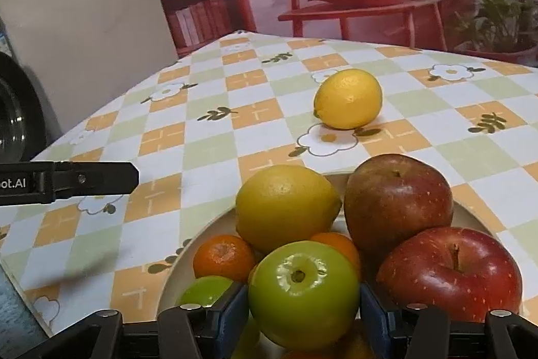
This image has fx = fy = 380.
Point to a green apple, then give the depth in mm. (x=304, y=293), 126 millimetres
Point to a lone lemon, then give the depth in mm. (x=348, y=99), 323 millimetres
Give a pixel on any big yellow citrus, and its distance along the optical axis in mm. (x=286, y=208), 212 millimetres
